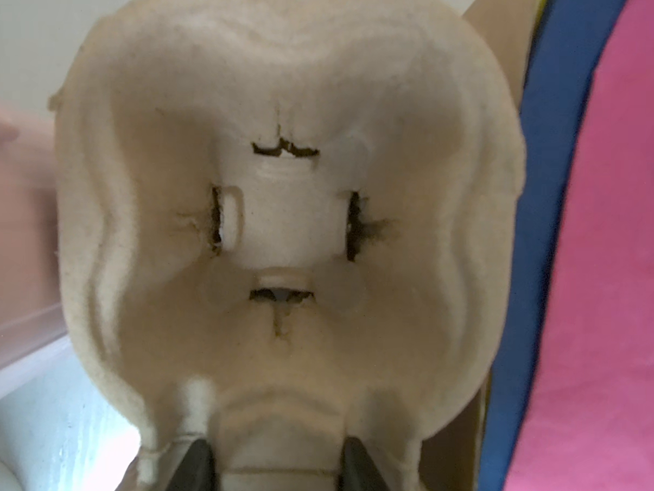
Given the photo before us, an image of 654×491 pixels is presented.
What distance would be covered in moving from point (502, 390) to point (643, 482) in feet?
0.14

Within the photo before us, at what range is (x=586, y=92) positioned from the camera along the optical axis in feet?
0.36

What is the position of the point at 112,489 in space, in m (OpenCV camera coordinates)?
(-0.093, 0.099, 0.143)

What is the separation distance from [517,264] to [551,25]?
0.06 metres

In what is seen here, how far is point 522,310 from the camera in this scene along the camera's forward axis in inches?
4.48

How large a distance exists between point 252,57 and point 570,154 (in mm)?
88

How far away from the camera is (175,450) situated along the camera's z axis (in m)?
0.08

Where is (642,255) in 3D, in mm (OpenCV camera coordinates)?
(80, 3, 109)

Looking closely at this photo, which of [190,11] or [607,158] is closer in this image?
[190,11]

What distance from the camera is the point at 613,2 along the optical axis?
105 millimetres

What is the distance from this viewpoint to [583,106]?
109 mm

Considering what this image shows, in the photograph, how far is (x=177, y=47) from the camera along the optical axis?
7.2 cm

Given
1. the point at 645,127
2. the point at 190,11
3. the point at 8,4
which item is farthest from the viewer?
the point at 8,4

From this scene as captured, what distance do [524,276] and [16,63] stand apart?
0.20 meters

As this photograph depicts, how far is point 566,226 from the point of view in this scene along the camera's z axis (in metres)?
0.11

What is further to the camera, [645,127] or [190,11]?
[645,127]

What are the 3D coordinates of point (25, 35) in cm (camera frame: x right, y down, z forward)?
(-12.1, -7.9, 13.0)

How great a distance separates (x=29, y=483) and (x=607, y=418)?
0.21 metres

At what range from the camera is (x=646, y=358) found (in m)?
0.11

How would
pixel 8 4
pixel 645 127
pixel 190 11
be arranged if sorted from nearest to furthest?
pixel 190 11 → pixel 645 127 → pixel 8 4

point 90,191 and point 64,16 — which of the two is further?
point 64,16

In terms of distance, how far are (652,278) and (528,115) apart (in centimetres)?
5.0

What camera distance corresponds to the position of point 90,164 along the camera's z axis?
70 mm
